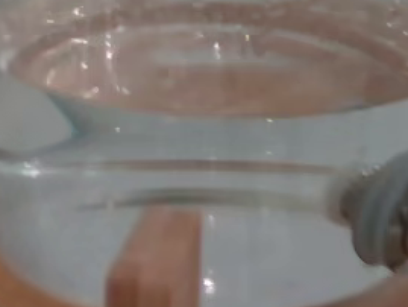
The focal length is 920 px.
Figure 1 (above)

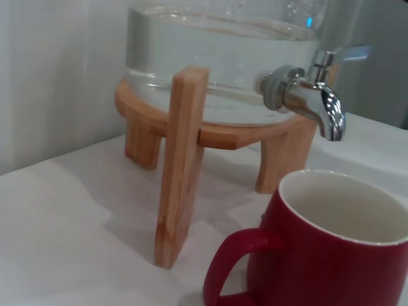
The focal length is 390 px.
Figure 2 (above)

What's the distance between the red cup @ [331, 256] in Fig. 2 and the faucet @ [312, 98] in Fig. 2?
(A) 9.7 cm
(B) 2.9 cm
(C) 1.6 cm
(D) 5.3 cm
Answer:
(A) 9.7 cm
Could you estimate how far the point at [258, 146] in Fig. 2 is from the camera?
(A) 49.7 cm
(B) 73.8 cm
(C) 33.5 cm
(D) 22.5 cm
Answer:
(A) 49.7 cm
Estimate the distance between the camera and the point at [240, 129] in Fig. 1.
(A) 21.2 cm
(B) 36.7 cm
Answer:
(A) 21.2 cm
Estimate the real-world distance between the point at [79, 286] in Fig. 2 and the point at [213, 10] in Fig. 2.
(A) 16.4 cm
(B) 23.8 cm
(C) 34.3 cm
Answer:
(B) 23.8 cm
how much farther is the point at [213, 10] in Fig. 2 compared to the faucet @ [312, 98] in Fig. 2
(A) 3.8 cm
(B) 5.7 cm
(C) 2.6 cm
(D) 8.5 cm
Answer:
(D) 8.5 cm
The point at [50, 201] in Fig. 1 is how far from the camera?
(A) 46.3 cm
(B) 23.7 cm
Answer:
(B) 23.7 cm
